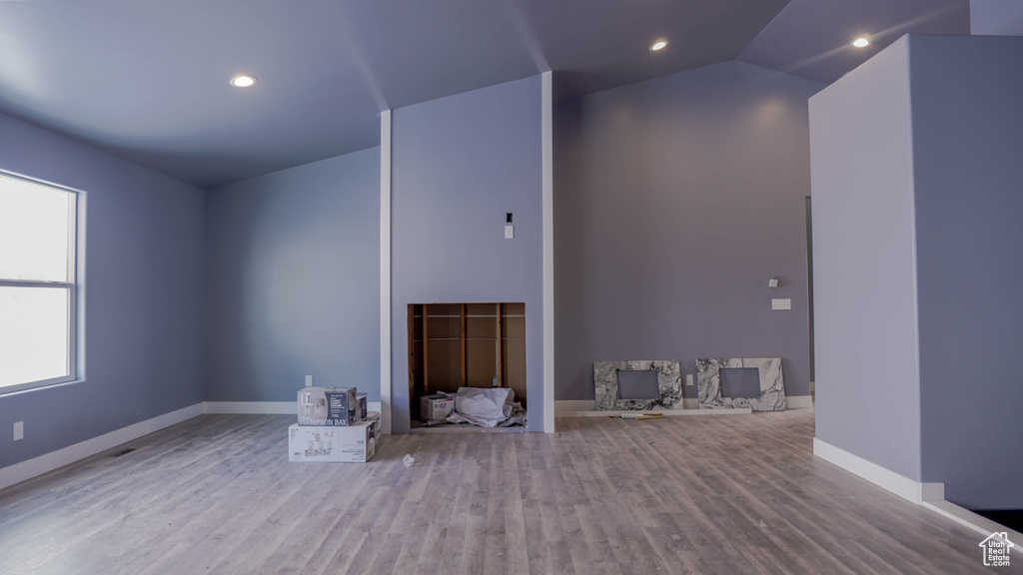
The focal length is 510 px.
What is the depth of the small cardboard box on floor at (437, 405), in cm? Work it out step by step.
Edge pixels: (420, 407), (454, 407)
True size ≈ 32.4 cm
Size in the image = 454 - 420 = 34 px
Depth = focal length · true size / size in the image = 510 · 32.4 / 34 = 486.0 cm
